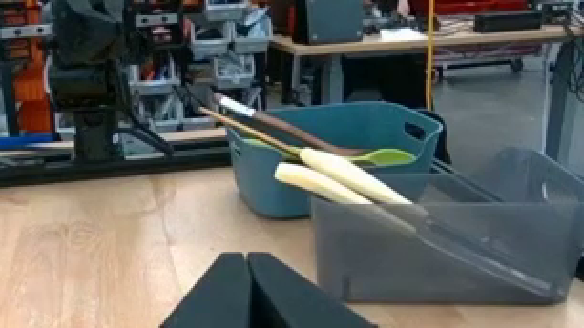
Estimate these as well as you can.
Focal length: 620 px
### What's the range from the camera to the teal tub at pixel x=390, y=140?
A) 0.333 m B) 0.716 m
B) 0.716 m

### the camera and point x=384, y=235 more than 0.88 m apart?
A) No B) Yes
A) No

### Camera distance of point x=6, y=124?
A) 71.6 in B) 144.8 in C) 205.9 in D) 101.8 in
D) 101.8 in

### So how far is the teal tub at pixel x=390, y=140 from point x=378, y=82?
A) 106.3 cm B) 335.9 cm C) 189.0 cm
C) 189.0 cm

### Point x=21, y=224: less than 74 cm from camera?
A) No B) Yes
B) Yes

